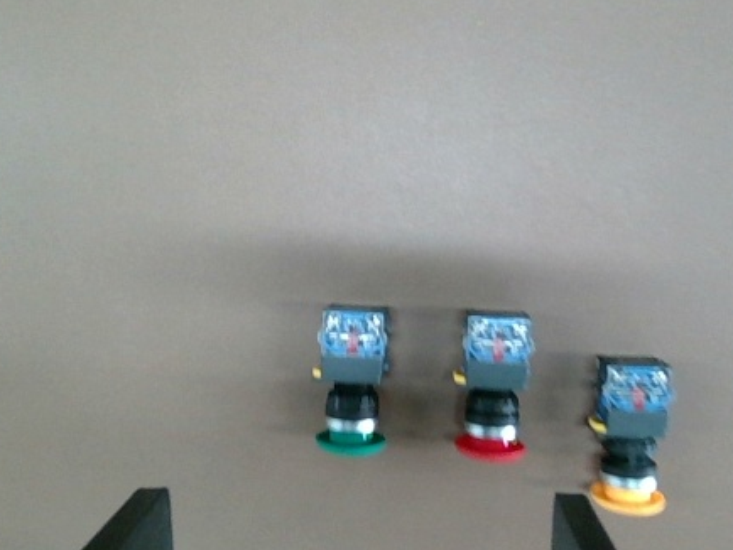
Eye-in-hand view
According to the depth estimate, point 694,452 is 14.1 inches from the camera.
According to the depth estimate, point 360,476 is 15.0 inches from the camera.
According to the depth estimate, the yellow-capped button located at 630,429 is 13.1 inches from the camera.
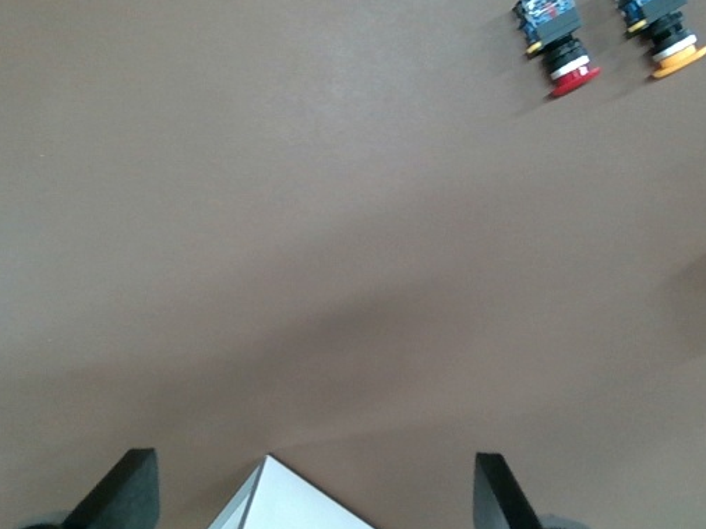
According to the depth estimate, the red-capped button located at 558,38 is 15.9 inches from the camera.
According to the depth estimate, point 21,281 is 19.0 inches from the camera.
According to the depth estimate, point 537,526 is 4.5 inches from the camera.
